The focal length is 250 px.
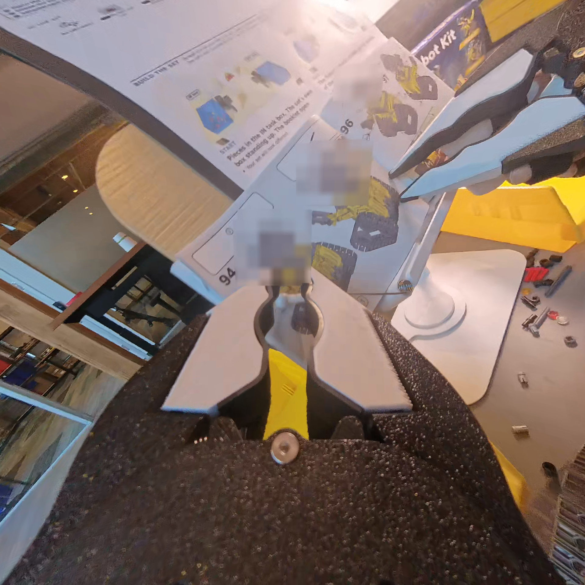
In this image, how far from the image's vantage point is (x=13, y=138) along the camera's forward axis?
251.0cm

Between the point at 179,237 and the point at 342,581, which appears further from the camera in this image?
the point at 179,237

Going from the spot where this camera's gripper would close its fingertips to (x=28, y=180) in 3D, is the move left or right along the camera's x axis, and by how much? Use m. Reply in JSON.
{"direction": "left", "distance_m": 3.416}

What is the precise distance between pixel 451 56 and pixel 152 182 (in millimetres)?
637

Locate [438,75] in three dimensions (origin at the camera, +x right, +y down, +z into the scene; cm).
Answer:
(28.8, -42.9, 48.4)

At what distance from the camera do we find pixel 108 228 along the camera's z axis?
9.736 ft

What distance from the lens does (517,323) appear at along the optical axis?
0.27 metres

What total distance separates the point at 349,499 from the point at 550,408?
0.906ft

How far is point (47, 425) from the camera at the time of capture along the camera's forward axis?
3873mm

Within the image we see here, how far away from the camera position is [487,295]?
0.31 meters

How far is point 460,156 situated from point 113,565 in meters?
0.24

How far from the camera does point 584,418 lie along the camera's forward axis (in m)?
0.20

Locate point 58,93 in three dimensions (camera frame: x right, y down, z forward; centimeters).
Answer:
(-252.3, -214.3, 264.1)

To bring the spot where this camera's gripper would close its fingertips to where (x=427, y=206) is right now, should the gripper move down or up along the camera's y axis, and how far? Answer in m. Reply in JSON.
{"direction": "up", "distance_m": 0.061}

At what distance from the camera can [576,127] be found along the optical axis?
0.451ft

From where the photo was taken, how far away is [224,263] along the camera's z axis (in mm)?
154

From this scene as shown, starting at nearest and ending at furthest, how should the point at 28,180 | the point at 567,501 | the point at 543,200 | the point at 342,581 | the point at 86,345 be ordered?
the point at 342,581 → the point at 567,501 → the point at 543,200 → the point at 86,345 → the point at 28,180

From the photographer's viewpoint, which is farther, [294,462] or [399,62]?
[399,62]

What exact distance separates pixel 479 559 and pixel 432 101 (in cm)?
35.8

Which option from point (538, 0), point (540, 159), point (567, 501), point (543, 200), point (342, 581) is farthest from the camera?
point (538, 0)

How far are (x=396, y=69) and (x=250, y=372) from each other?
34.6cm

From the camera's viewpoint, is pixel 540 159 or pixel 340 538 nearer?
pixel 340 538

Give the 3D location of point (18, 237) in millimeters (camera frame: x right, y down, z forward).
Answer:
(-3453, -696, 3089)

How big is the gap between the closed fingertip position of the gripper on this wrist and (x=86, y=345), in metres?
2.38

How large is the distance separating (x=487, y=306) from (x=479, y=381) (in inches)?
3.79

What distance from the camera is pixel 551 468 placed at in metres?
0.19

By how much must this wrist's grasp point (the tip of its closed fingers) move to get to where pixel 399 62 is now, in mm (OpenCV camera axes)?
(117, -236, 116)
